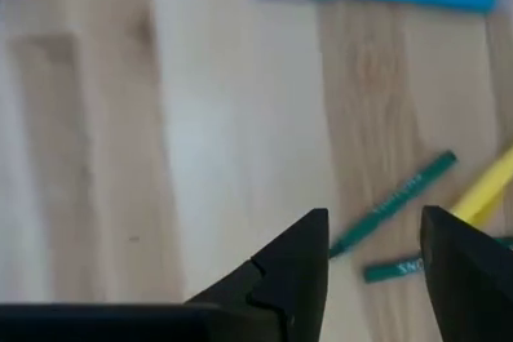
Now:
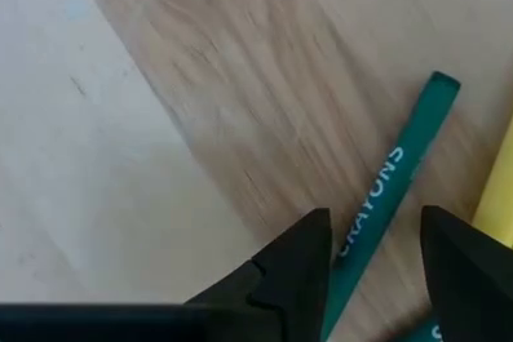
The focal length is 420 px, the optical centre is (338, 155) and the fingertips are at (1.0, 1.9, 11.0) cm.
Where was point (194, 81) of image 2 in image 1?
[347, 117]
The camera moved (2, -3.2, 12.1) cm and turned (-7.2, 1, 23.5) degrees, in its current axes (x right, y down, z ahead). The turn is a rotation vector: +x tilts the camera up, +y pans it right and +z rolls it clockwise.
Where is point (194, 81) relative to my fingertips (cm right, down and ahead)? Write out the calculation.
Same point in image 1: (347, 117)
Lens distortion: small
With the camera's turn undone = (347, 117) rotated by (7.2, -1, -23.5) degrees = (313, 65)
Parallax in x = 313 - 194 = 119 px
Pixels from centre = 313 - 338 = -25 px
Depth = (focal length · move right - pixels from centre · move ahead) / parallax = (420 · 2 - (-25) · 12.1) / 119 = (840 - (-302.5)) / 119 = 1142.5 / 119 = 9.6 cm
Right of the camera = (x - centre x) · depth / focal length = (194 - 338) · 9.6 / 420 = -3.3 cm
Down from the camera = (y - centre y) · depth / focal length = (81 - 155) · 9.6 / 420 = -1.7 cm
From the fingertips = (right, down, depth) - fingertips = (-3.3, -1.7, 9.6) - (1.0, 1.9, 11.0) = (-4.3, -3.6, -1.4) cm
Between the fingers? no
